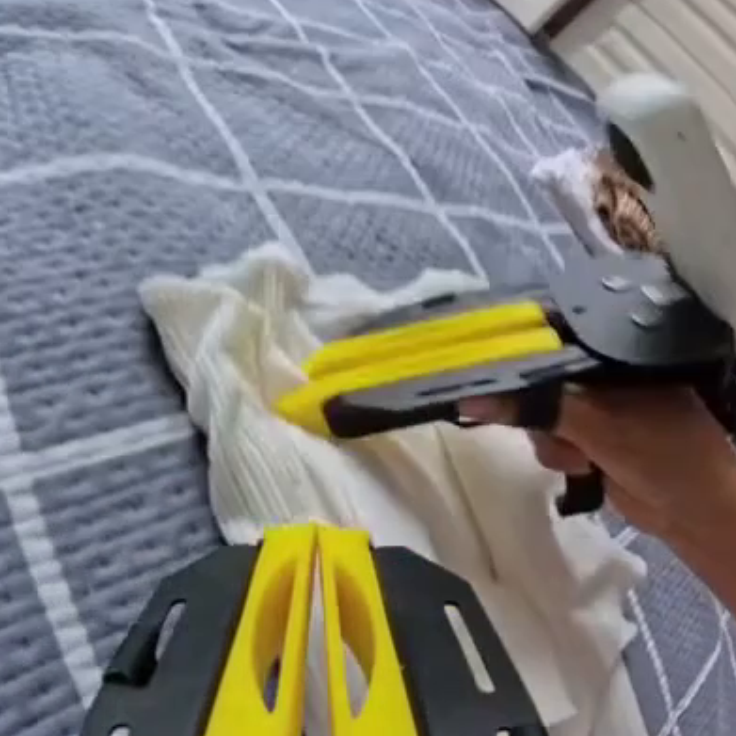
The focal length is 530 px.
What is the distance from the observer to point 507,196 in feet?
1.770

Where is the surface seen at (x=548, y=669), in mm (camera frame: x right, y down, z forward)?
(92, 139, 219)

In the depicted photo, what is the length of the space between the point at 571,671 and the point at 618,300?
183 millimetres

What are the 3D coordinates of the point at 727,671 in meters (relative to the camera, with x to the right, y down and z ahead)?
(0.365, 0.263, 0.392)

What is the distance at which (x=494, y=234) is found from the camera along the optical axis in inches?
18.46

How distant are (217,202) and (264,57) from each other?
23.9cm

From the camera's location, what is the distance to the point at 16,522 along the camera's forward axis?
0.460 ft

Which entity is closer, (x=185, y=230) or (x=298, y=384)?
(x=298, y=384)

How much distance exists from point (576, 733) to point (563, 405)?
0.177m

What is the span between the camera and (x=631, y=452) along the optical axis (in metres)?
0.176

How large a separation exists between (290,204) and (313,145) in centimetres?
9.1

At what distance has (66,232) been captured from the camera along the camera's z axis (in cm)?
21.3

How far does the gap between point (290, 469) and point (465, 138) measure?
19.54 inches

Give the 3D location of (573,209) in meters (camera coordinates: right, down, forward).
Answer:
(0.244, -0.200, 0.621)

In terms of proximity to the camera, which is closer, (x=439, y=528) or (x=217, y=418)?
(x=217, y=418)

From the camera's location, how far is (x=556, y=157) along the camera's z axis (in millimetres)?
699

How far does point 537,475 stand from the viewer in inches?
10.63

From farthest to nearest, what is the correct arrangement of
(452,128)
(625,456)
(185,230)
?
(452,128)
(185,230)
(625,456)

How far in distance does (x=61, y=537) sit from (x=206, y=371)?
0.269 ft

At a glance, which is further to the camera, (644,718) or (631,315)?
(644,718)

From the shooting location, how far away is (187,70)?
14.06 inches

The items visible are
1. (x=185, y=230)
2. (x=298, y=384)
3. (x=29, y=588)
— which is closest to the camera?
(x=29, y=588)

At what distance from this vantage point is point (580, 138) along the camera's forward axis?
955 millimetres
